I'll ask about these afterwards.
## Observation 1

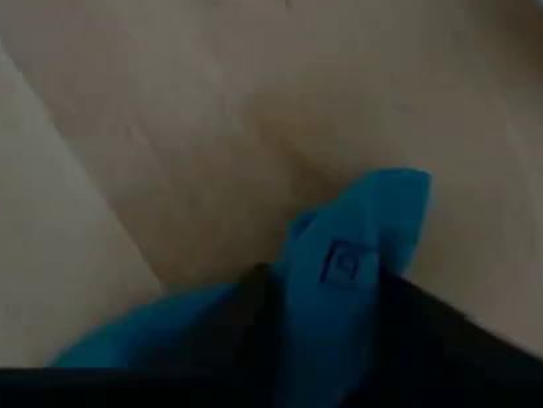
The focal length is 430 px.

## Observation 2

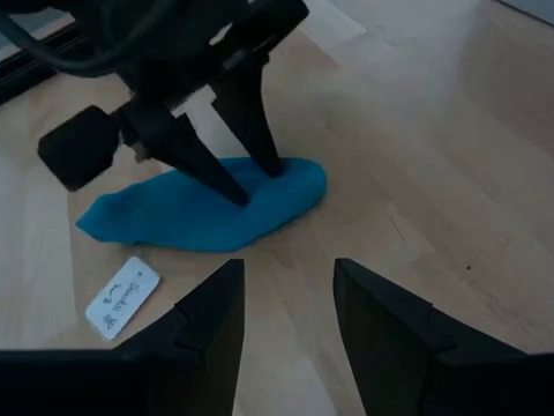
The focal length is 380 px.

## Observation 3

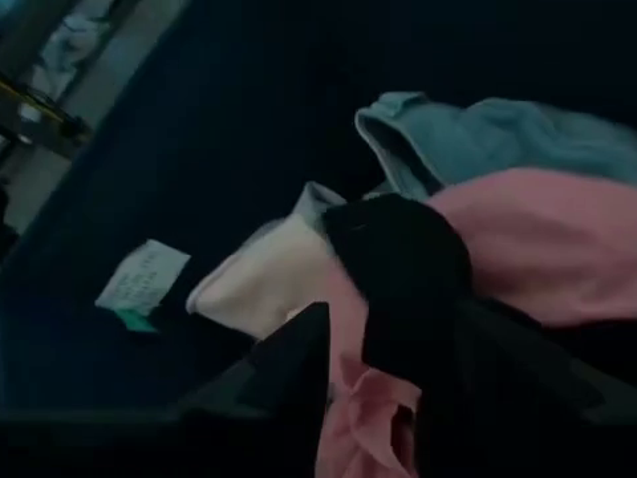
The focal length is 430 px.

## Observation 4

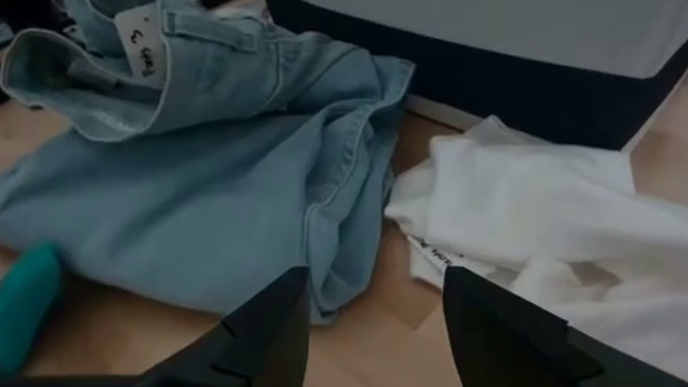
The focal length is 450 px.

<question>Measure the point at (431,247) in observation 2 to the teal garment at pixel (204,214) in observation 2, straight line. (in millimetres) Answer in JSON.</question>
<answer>{"estimate_mm": 145}</answer>
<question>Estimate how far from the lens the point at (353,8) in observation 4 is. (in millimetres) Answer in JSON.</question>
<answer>{"estimate_mm": 365}</answer>
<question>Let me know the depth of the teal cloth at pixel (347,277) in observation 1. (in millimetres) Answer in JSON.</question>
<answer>{"estimate_mm": 94}</answer>
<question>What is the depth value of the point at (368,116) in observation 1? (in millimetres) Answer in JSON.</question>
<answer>{"estimate_mm": 119}</answer>
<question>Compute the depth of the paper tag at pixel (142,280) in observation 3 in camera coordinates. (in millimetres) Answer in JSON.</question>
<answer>{"estimate_mm": 271}</answer>
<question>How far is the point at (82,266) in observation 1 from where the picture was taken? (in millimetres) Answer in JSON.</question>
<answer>{"estimate_mm": 128}</answer>
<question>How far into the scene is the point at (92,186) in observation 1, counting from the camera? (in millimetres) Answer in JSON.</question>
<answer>{"estimate_mm": 123}</answer>
